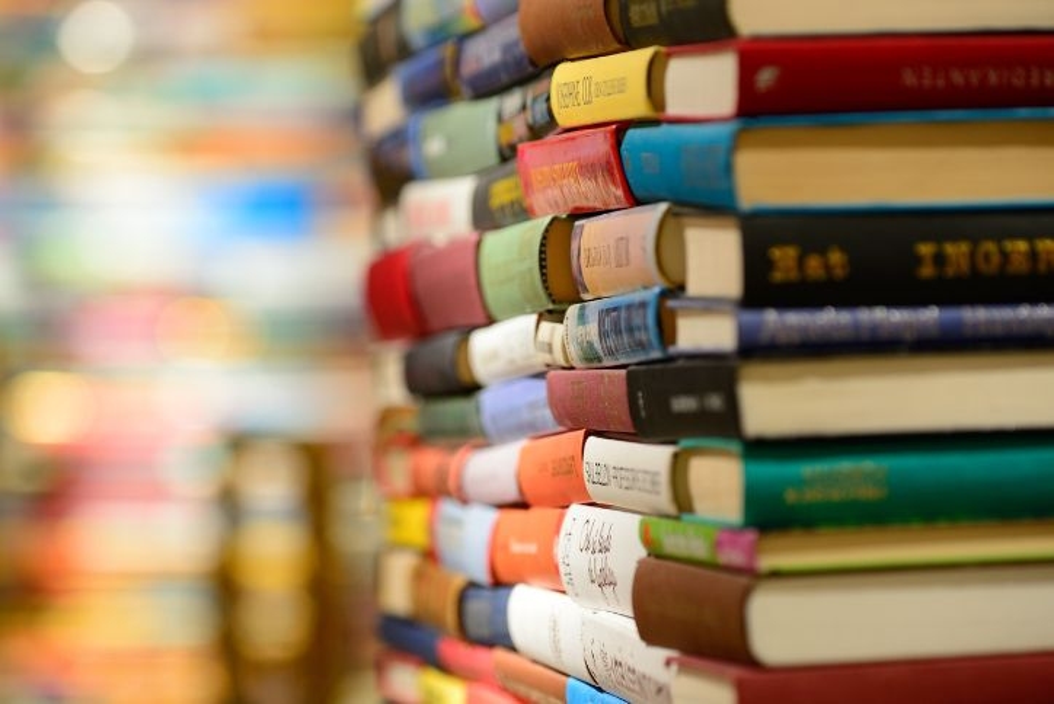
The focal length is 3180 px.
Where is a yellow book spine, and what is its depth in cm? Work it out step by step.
Position in the image: (607, 88)
Endpoints: (549, 101), (660, 73)
Span in the image = √((660 − 549)² + (101 − 73)²) = 114 px
Physical span ≈ 5.6 cm
Distance from the camera = focal length × physical span ÷ span in the image = 3180 × 5.6 ÷ 114 = 156.2 cm
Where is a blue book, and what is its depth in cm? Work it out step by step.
Position in the image: (486, 616)
Endpoints: (479, 585), (492, 645)
Span in the image = √((492 − 479)² + (645 − 585)²) = 61 px
Physical span ≈ 3.5 cm
Distance from the camera = focal length × physical span ÷ span in the image = 3180 × 3.5 ÷ 61 = 182.5 cm
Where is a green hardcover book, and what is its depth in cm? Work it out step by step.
Position in the image: (527, 268)
Endpoints: (488, 312), (569, 220)
Span in the image = √((569 − 488)² + (312 − 220)²) = 123 px
Physical span ≈ 6.5 cm
Distance from the camera = focal length × physical span ÷ span in the image = 3180 × 6.5 ÷ 123 = 168.0 cm
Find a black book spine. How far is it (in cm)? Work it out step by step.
Position in the image: (684, 399)
Endpoints: (629, 399), (737, 399)
Span in the image = 737 − 629 = 108 px
Physical span ≈ 5.0 cm
Distance from the camera = focal length × physical span ÷ span in the image = 3180 × 5.0 ÷ 108 = 147.2 cm
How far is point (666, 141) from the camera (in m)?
1.48
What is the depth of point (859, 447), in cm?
145.6
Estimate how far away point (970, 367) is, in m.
1.47
